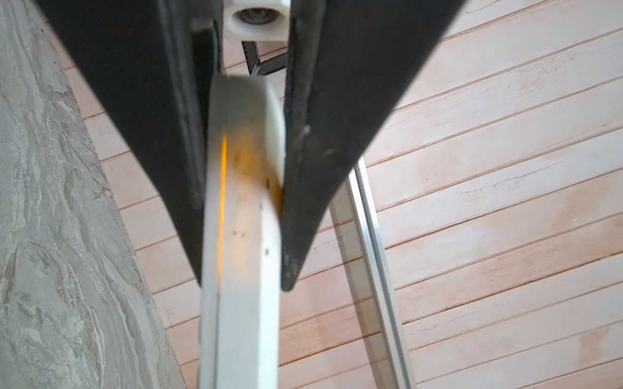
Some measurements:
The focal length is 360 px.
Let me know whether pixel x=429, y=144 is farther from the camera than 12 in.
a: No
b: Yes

b

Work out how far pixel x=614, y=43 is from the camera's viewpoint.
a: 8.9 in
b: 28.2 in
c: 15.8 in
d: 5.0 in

b

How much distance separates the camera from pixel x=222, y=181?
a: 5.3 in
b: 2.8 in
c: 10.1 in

b

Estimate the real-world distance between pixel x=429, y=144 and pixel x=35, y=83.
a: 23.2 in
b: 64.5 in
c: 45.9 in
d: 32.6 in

a

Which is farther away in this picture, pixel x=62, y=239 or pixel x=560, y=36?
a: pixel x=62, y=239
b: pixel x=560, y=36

b

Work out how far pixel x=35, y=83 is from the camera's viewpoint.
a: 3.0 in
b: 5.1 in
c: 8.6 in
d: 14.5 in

d

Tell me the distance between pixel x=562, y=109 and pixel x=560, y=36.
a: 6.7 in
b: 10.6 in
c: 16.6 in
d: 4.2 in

d

